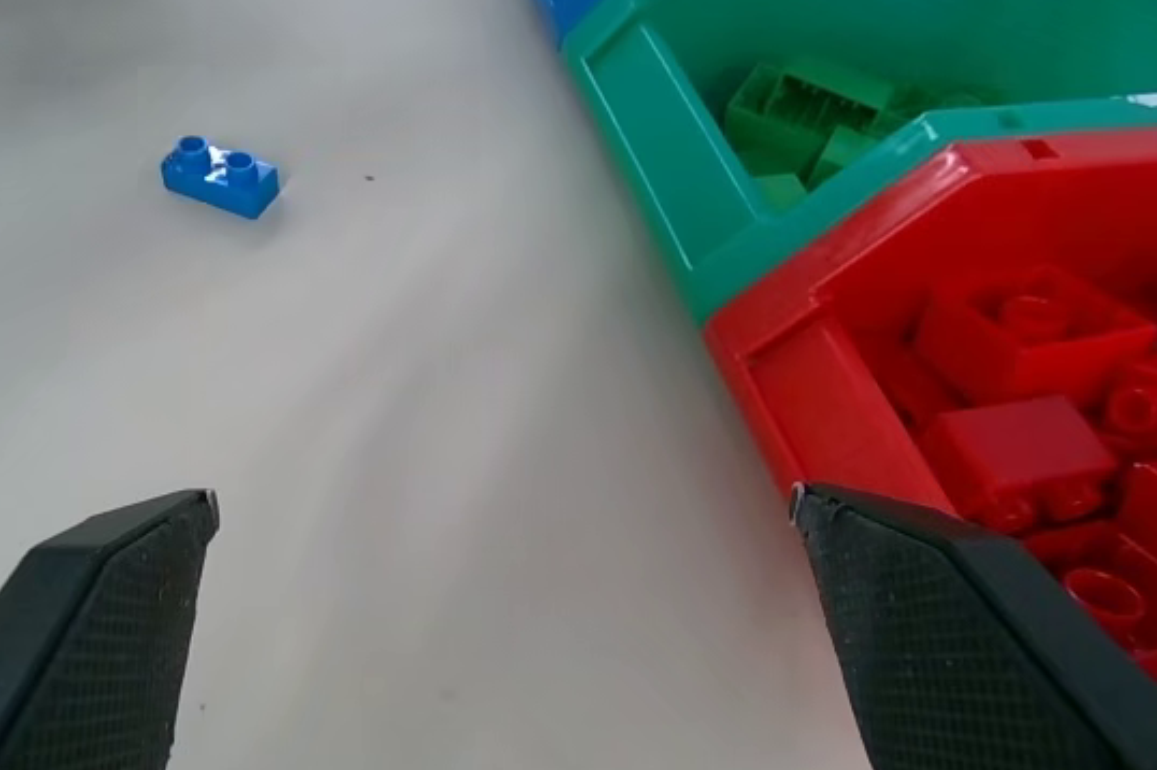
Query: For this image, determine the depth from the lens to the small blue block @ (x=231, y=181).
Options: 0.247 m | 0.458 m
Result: 0.247 m
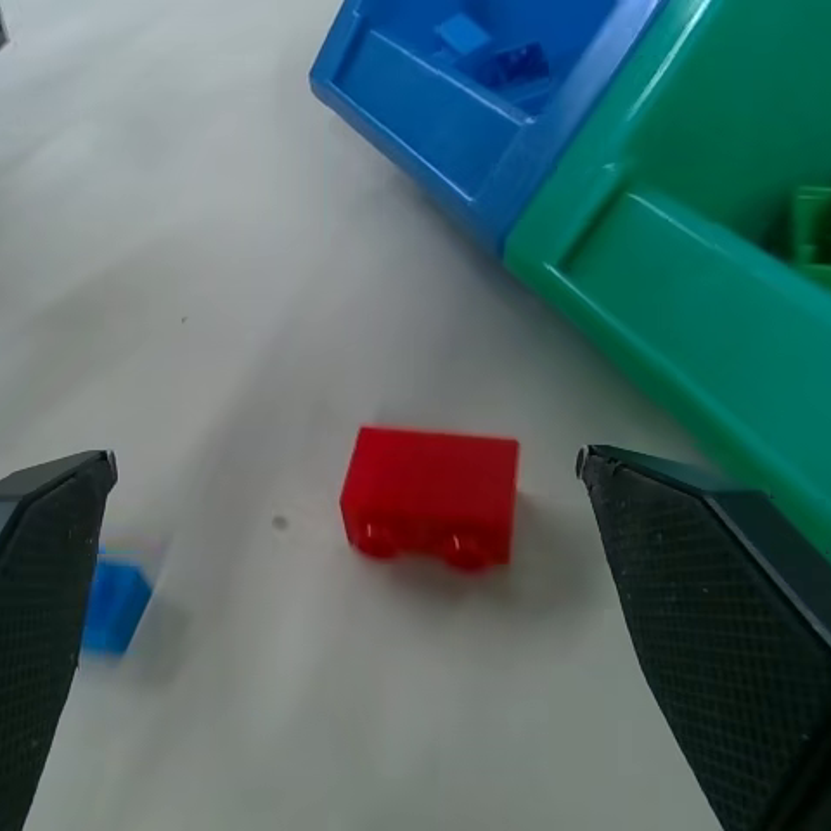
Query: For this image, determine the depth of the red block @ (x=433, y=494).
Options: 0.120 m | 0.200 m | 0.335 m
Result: 0.120 m
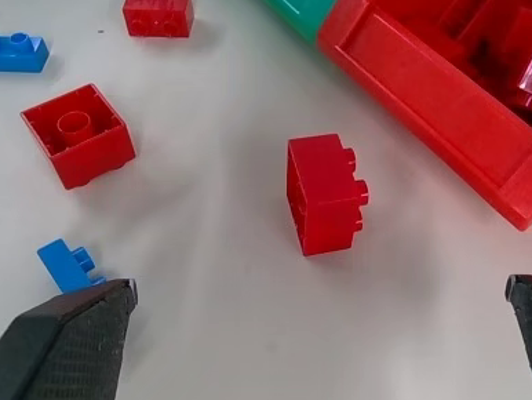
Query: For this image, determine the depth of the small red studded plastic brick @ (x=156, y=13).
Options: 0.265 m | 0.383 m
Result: 0.265 m
